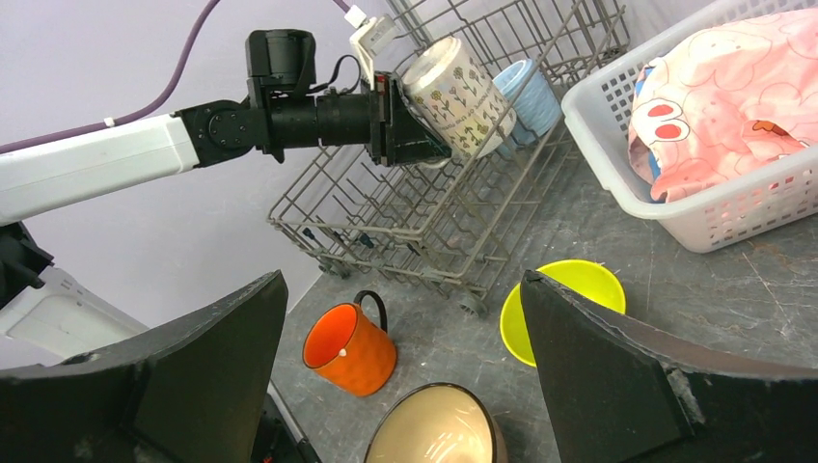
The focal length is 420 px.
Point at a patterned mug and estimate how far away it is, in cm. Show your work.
Position in the image: (455, 96)
Endpoints: (421, 55), (496, 147)
Apparent size = √((496 − 421)² + (147 − 55)²) = 119 px
Real size ≈ 13.6 cm
Depth = focal length × real size / apparent size = 420 × 13.6 / 119 = 48.0 cm
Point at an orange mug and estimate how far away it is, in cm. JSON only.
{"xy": [350, 352], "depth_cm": 46.8}
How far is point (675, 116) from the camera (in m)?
0.39
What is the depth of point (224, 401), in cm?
9.9
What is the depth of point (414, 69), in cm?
47.6
